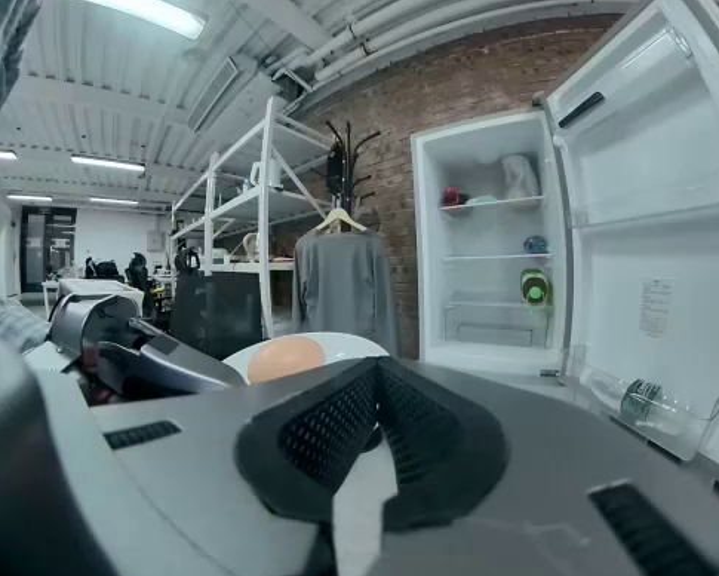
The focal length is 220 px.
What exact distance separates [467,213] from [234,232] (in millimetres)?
2383

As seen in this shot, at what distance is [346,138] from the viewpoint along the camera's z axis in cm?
98.0

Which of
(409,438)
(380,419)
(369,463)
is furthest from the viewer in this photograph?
(369,463)

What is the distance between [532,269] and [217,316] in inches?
59.74

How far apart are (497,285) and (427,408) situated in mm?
1068

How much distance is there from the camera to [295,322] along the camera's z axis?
3.569ft

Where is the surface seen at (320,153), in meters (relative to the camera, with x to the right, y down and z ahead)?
(-0.314, -1.018, 1.534)

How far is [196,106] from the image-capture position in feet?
5.327

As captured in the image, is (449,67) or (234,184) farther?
(234,184)

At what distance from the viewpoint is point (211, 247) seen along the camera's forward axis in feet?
5.522

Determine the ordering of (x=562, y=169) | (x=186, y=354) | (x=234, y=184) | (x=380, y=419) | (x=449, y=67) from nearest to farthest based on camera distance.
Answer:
(x=380, y=419)
(x=186, y=354)
(x=562, y=169)
(x=449, y=67)
(x=234, y=184)

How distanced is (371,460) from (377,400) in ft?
1.922

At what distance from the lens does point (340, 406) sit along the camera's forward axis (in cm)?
8.6

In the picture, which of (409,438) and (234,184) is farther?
(234,184)

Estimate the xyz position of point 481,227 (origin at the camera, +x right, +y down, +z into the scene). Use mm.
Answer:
(575, -274, 946)

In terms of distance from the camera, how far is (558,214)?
0.493 m

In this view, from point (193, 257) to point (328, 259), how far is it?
1.066 m

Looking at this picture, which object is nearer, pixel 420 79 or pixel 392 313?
pixel 392 313

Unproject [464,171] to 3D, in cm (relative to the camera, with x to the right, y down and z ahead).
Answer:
(47.1, -51.6, 85.6)

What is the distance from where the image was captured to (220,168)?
1.585 meters

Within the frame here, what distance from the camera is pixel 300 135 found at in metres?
1.262

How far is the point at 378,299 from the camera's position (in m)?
0.963

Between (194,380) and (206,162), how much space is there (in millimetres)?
3679
